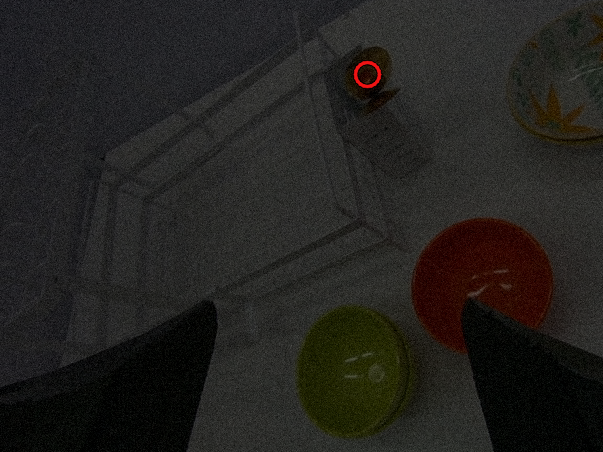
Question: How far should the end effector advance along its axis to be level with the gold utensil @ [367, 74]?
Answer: About 210 millimetres.

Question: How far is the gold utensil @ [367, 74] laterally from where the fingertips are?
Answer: Maybe 18 millimetres right.

